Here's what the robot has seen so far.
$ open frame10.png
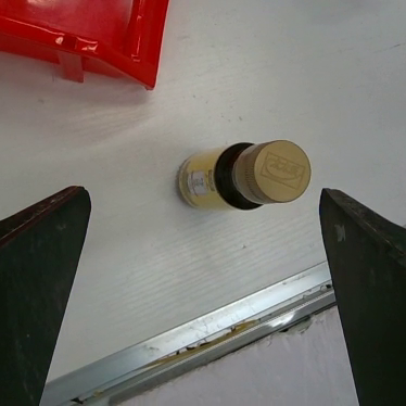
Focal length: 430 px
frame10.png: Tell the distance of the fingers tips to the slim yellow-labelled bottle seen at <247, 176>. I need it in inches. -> 1.8 inches.
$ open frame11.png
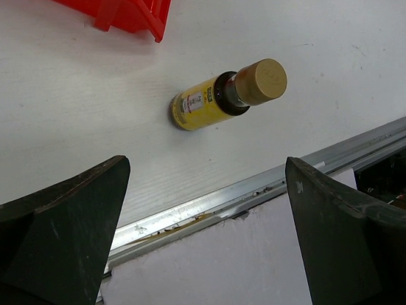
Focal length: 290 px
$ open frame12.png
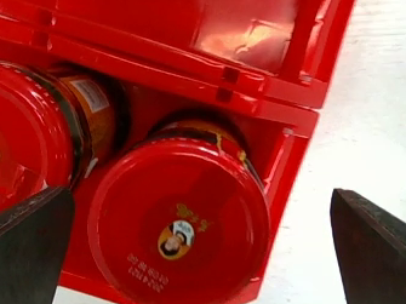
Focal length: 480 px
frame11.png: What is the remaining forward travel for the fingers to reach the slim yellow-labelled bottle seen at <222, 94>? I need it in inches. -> 3.3 inches.
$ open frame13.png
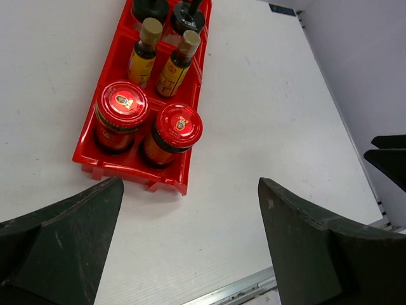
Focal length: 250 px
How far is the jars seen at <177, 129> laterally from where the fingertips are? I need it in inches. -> 0.9 inches to the left.
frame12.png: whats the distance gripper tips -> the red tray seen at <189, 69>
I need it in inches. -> 3.4 inches.
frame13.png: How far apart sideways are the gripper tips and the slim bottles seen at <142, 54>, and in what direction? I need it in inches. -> 3.2 inches to the left.
